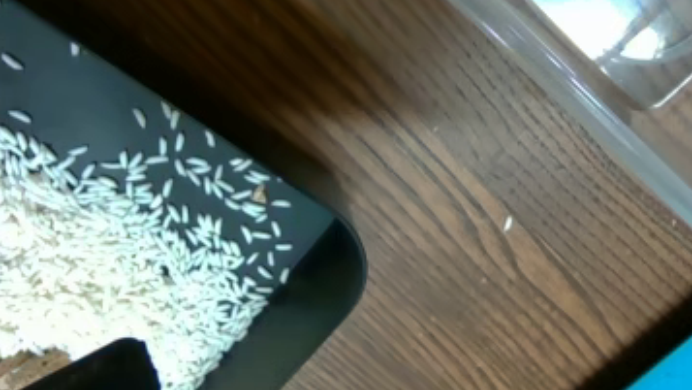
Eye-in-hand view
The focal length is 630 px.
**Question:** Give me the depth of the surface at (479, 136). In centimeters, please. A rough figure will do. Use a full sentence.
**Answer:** The surface at (479, 136) is at a depth of 21 cm.

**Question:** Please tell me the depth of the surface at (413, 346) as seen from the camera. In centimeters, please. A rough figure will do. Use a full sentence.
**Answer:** In camera coordinates, the surface at (413, 346) has a depth of 25 cm.

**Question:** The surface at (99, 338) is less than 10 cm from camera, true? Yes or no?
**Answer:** no

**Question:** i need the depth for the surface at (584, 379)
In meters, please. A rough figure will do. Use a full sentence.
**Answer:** From where the picture was taken, the surface at (584, 379) is about 0.26 m away.

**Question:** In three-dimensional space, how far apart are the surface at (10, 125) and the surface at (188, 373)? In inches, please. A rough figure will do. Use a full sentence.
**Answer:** The surface at (10, 125) and the surface at (188, 373) are 4 in apart.

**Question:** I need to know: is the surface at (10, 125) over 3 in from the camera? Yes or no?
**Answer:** yes

